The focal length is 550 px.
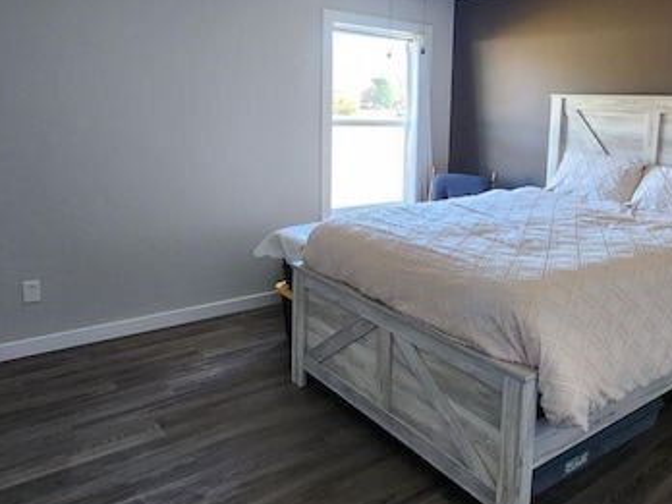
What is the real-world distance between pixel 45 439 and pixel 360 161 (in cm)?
282

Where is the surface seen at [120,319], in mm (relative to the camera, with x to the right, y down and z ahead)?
(-1321, 393, 3986)

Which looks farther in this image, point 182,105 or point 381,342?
point 182,105

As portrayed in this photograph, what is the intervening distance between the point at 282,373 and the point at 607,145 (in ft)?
8.65

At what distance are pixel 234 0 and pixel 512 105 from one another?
2.33 m

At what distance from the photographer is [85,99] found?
357cm

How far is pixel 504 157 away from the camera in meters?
4.61

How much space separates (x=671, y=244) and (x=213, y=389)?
2.46 m

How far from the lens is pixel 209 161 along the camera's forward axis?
402cm

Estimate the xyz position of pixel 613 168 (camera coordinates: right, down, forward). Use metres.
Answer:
(1.87, -0.55, 3.43)

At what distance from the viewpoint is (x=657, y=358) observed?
214 centimetres

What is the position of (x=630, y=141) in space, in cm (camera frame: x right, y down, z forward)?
(203, -75, 346)

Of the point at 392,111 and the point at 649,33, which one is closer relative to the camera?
the point at 649,33

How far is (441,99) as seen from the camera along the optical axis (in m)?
4.97

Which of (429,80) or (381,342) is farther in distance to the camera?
(429,80)

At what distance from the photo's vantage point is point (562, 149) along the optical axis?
3955 mm

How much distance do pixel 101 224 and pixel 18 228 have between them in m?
0.41

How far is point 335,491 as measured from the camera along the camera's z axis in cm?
241

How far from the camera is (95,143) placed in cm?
365

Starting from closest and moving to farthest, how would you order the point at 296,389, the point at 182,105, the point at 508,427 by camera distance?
1. the point at 508,427
2. the point at 296,389
3. the point at 182,105

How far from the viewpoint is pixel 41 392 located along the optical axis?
131 inches

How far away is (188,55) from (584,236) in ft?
9.10

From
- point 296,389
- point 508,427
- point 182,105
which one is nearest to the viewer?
point 508,427
